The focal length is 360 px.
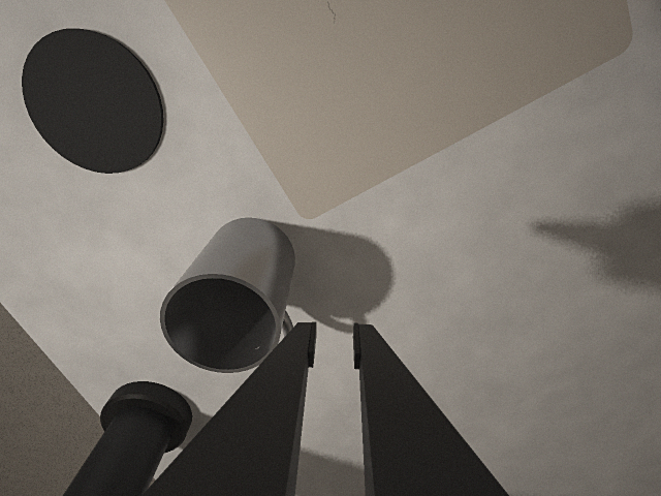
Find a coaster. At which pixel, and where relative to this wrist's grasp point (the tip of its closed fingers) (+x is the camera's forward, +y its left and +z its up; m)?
(92,100), offset (0.128, 0.176, 0.139)

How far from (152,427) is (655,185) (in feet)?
1.639

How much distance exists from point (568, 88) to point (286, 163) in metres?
0.217

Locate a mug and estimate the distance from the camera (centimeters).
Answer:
(229, 309), 30.2 centimeters

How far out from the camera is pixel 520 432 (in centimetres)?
40.9

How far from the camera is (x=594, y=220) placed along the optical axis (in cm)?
30.6

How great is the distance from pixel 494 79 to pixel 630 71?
0.098 metres

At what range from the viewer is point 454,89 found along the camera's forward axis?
0.264 m

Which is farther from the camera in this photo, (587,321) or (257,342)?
(587,321)

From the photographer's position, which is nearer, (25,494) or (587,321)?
(587,321)

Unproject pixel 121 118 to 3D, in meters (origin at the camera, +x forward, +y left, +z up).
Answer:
(0.269, 0.156, 0.097)

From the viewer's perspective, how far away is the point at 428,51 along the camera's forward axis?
0.254 m

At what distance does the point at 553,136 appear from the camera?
0.911ft

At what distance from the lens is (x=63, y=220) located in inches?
12.06

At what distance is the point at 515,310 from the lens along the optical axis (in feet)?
1.123

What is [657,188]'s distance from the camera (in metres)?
0.294

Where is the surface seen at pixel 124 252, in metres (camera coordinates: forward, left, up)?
(0.318, 0.182, -0.004)

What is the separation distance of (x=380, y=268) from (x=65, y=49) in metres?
0.288

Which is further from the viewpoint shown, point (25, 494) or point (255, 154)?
point (25, 494)
